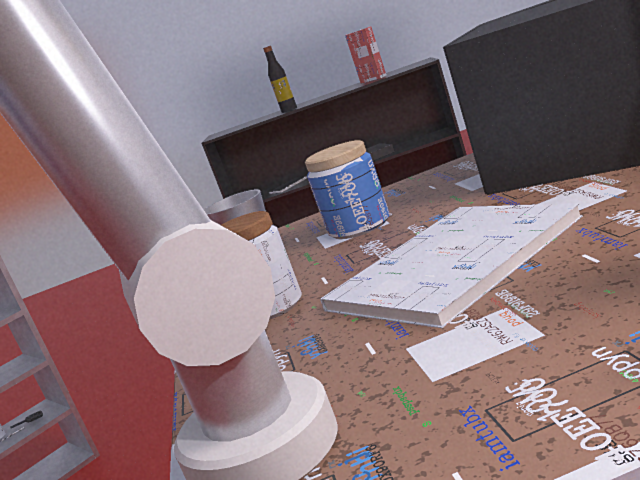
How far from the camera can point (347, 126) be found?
265.5cm

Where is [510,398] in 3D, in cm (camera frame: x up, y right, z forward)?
(-10.4, 12.5, 46.3)

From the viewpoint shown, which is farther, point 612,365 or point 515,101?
point 515,101

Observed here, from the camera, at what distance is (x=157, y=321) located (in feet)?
1.355

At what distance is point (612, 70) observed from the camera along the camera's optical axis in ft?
2.546

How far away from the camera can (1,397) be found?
3174 mm

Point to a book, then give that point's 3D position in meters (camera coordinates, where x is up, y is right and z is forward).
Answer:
[451, 263], at (-0.023, 0.126, 0.679)

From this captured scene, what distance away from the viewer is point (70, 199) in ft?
1.370

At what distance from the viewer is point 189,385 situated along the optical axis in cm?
45.8

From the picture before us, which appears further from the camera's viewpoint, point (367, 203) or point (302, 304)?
point (367, 203)

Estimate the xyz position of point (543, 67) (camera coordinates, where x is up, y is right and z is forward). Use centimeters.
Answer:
(19.7, 25.5, 80.6)

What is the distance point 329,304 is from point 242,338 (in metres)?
0.279

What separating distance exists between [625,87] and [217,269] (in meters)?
0.564

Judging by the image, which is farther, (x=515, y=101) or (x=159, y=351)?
(x=515, y=101)

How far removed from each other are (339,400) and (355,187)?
16.03 inches

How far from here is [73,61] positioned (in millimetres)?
393

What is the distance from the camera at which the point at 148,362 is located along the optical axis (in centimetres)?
296.1

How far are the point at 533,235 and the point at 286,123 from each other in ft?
6.721
